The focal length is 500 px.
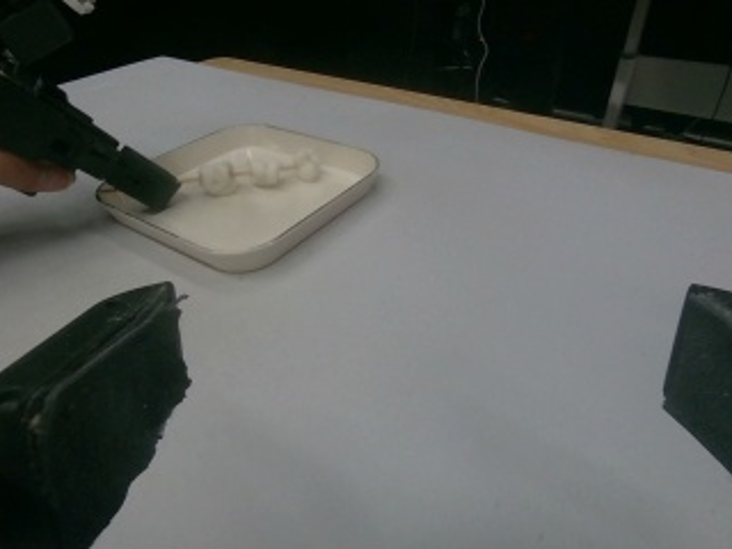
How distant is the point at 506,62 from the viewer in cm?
175.4

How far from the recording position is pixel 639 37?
4.815ft

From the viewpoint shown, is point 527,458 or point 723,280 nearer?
point 527,458

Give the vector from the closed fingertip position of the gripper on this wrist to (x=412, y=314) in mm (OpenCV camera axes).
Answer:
(13, 13, 136)

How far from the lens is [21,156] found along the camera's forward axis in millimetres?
271

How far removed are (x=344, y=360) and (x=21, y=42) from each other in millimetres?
235

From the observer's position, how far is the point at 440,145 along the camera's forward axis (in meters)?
0.411

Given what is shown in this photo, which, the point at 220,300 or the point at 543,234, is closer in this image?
the point at 220,300

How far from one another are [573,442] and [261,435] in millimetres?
120

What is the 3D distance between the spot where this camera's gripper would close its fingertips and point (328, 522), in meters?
0.097

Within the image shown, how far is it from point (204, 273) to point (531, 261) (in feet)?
0.604

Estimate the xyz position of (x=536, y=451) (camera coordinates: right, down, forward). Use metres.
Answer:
(0.064, 0.067, 0.185)

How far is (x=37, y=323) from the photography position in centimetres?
25.2

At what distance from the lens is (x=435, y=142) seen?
0.417 meters

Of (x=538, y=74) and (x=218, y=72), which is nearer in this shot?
(x=218, y=72)

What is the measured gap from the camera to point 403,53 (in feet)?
5.406

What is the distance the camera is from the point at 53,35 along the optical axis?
0.868 ft

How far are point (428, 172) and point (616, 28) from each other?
1.502 metres

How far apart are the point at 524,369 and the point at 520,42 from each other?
175.5cm

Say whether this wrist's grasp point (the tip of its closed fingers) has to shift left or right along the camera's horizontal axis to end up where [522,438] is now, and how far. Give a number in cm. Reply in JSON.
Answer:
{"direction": "right", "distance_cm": 5.0}

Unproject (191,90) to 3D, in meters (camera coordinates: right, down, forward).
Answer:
(-0.193, -0.204, 0.550)

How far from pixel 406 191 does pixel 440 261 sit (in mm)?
87

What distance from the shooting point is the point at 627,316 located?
24.1 centimetres

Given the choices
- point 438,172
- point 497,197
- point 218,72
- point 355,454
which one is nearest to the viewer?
point 355,454

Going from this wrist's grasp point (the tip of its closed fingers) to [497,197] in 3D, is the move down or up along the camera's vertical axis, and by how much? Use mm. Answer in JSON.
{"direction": "up", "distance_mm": 59}

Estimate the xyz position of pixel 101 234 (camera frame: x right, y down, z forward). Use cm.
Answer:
(-16.7, -2.5, 31.6)

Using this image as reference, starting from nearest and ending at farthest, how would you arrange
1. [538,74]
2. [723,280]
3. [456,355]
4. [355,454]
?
1. [355,454]
2. [456,355]
3. [723,280]
4. [538,74]
